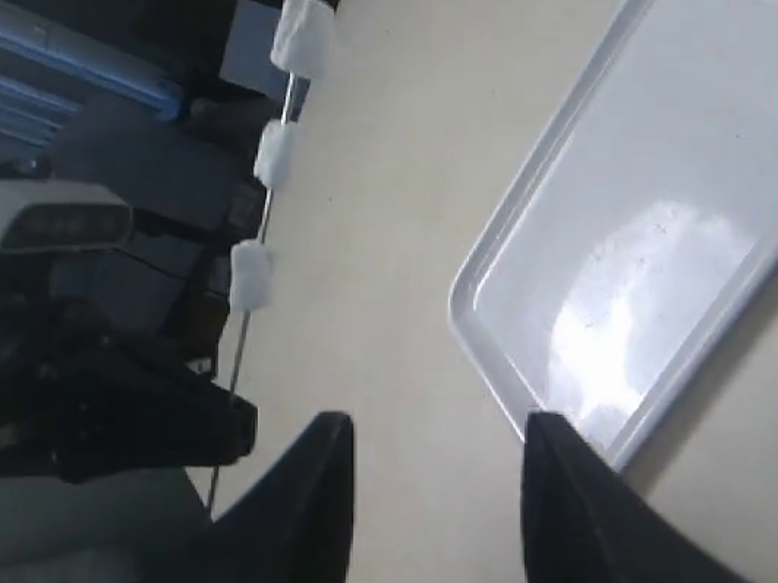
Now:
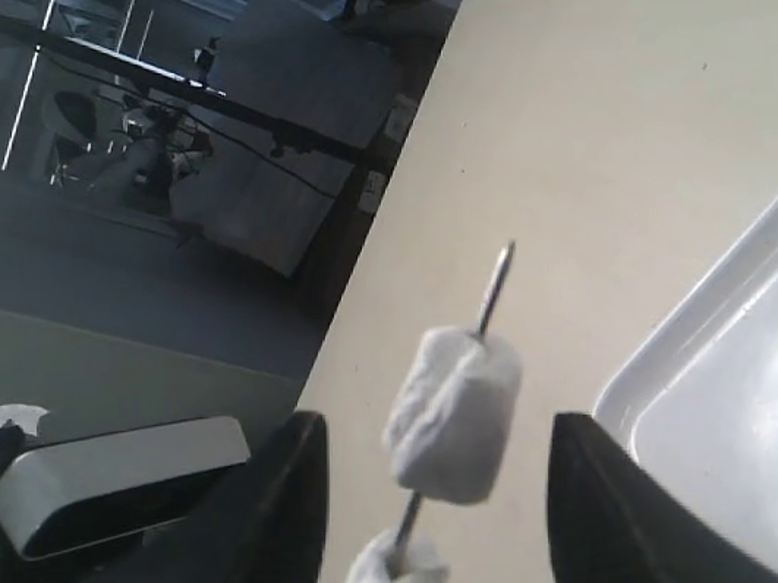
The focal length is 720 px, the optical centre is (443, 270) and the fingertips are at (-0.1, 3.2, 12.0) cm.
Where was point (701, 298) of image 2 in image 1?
[502, 210]
